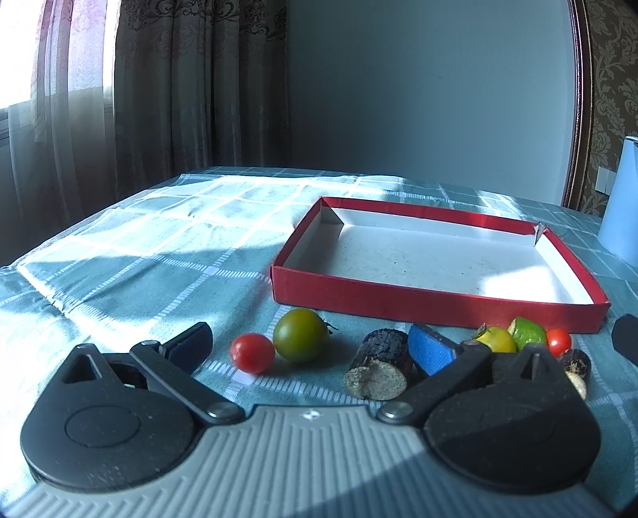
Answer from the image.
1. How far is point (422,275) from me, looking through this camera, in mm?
The depth is 276 millimetres.
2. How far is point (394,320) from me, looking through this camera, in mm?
The depth is 219 millimetres.
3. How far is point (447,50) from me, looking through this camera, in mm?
The depth is 863 millimetres.
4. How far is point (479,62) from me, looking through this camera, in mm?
The depth is 823 millimetres.
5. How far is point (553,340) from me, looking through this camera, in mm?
The depth is 161 millimetres.
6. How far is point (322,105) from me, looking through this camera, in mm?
The depth is 1211 millimetres.
